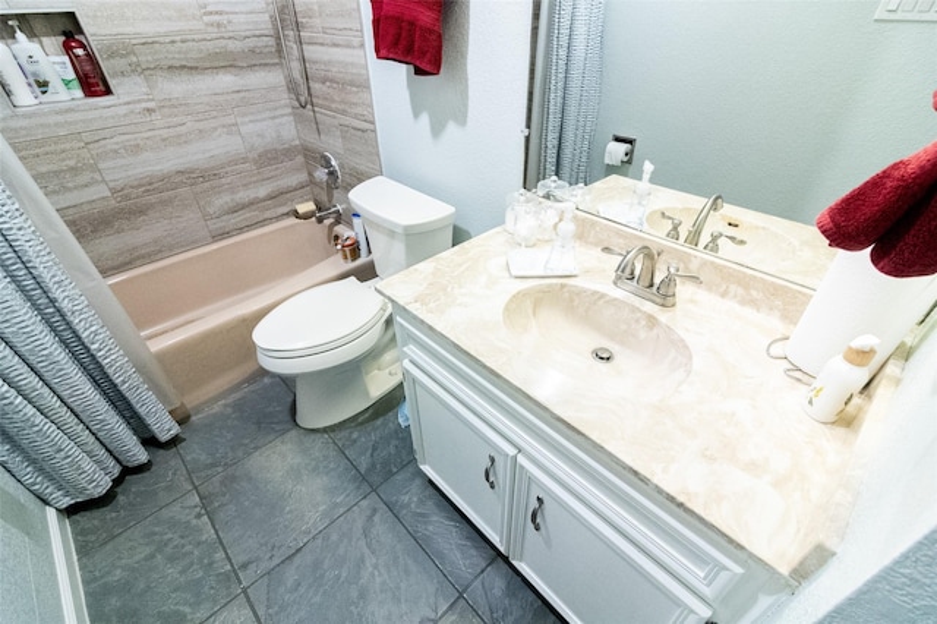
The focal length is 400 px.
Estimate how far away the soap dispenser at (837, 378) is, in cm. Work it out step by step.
Edge pixels: (875, 336), (810, 418)
Physical size ≈ 15.3 cm
Size in the image = √((875 − 810)² + (418 − 336)²) = 105 px
Distance = focal length × physical size ÷ size in the image = 400 × 15.3 ÷ 105 = 58.3 cm
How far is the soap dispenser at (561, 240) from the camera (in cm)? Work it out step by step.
Edge pixels: (562, 203), (563, 276)
Physical size ≈ 18.6 cm
Size in the image = √((563 − 562)² + (276 − 203)²) = 73 px
Distance = focal length × physical size ÷ size in the image = 400 × 18.6 ÷ 73 = 101.9 cm
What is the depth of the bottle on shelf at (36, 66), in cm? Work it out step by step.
Edge pixels: (11, 20), (56, 101)
Physical size ≈ 33.7 cm
Size in the image = √((56 − 11)² + (101 − 20)²) = 93 px
Distance = focal length × physical size ÷ size in the image = 400 × 33.7 ÷ 93 = 144.9 cm
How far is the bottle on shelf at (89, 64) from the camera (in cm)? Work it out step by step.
Edge pixels: (69, 30), (99, 97)
Physical size ≈ 28.2 cm
Size in the image = √((99 − 69)² + (97 − 30)²) = 73 px
Distance = focal length × physical size ÷ size in the image = 400 × 28.2 ÷ 73 = 154.5 cm
